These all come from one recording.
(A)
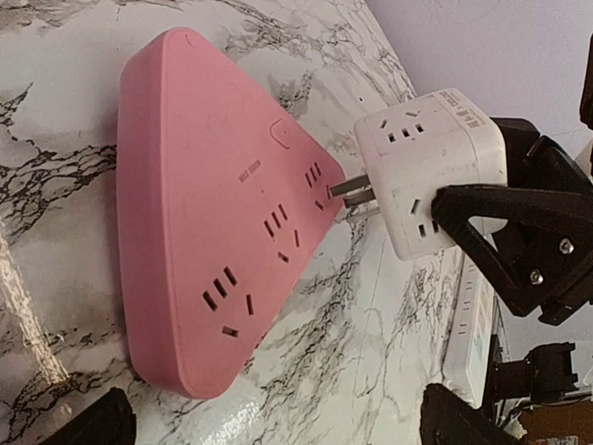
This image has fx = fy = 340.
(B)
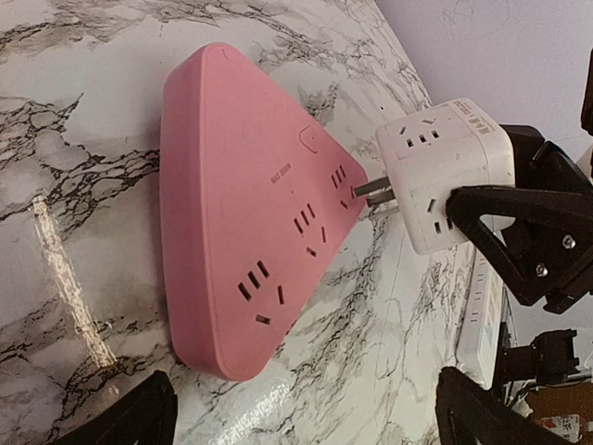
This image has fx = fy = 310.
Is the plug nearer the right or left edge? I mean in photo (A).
Right
